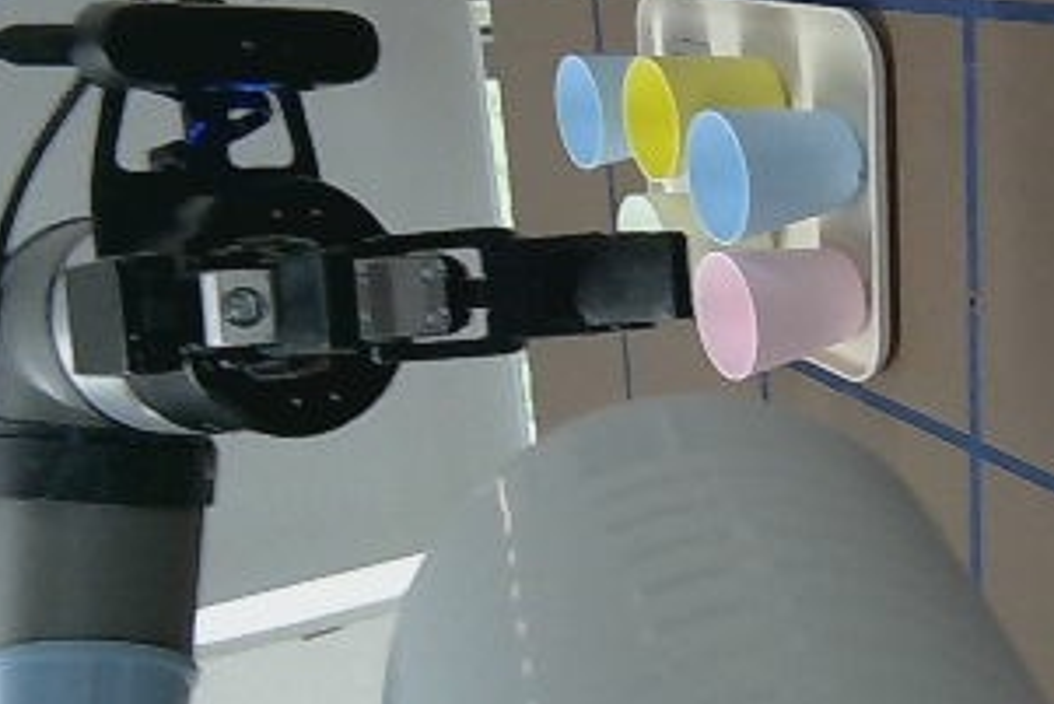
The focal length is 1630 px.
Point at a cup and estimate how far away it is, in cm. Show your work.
Position in the image: (768, 309)
Opposite edges: (780, 250), (780, 362)
Size in pixels = 362 − 250 = 112 px
Real size ≈ 6.6 cm
Depth = focal length × real size ÷ size in pixels = 1630 × 6.6 ÷ 112 = 96.1 cm
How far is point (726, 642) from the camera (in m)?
0.134
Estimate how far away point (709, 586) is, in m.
0.140
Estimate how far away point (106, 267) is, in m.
0.389
